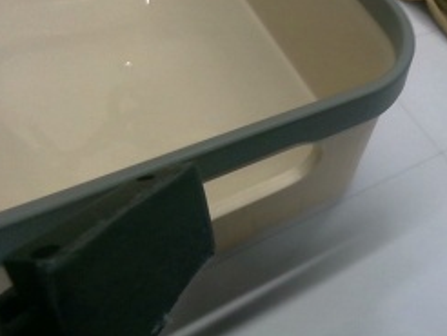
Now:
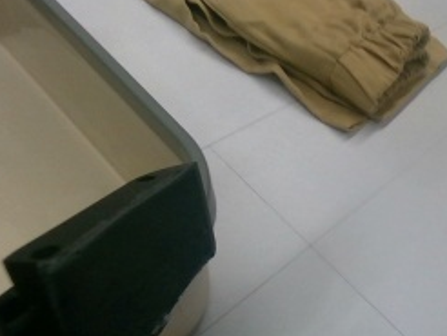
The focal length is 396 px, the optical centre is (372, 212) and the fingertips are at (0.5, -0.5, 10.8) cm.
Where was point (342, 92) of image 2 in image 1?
out of view
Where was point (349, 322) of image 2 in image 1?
out of view
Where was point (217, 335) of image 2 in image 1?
[357, 203]
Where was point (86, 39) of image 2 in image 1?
out of view
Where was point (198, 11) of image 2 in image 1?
out of view
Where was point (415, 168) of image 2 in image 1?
out of view
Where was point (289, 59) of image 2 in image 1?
out of view
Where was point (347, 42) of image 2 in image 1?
out of view
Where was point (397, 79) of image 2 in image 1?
out of view
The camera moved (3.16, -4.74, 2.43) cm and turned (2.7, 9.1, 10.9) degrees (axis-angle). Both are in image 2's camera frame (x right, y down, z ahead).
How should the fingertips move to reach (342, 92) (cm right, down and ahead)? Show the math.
Match in image 1: out of view, so can't triangulate
Depth ≈ 27.2 cm
Right of the camera = (x − centre x) × depth ÷ focal length = (342 − 372) × 27.2 ÷ 396 = -2.1 cm
Down from the camera = (y − centre y) × depth ÷ focal length = (92 − 212) × 27.2 ÷ 396 = -8.2 cm
From the fingertips = (right, down, depth) − fingertips = (-2.1, -8.2, 27.2) − (0.5, -0.5, 10.8) = (-2.6, -7.7, 16.4) cm
Between the fingers? no
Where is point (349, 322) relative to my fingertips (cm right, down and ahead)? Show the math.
Match in image 1: out of view, so can't triangulate
Depth ≈ 20.3 cm
Right of the camera = (x − centre x) × depth ÷ focal length = (349 − 372) × 20.3 ÷ 396 = -1.2 cm
Down from the camera = (y − centre y) × depth ÷ focal length = (322 − 212) × 20.3 ÷ 396 = 5.6 cm
From the fingertips = (right, down, depth) − fingertips = (-1.2, 5.6, 20.3) − (0.5, -0.5, 10.8) = (-1.7, 6.1, 9.5) cm
Between the fingers? no
